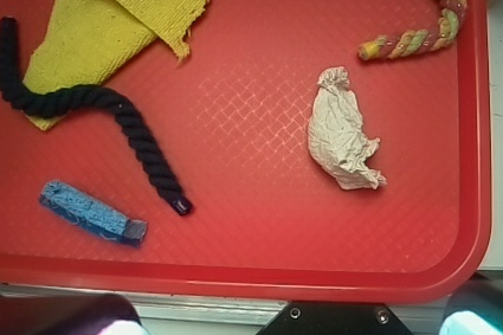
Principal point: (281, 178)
In the camera's frame, with x forward, y right, z down, what is the (x, y, z) position of the sponge in mm?
[256, -126, 23]
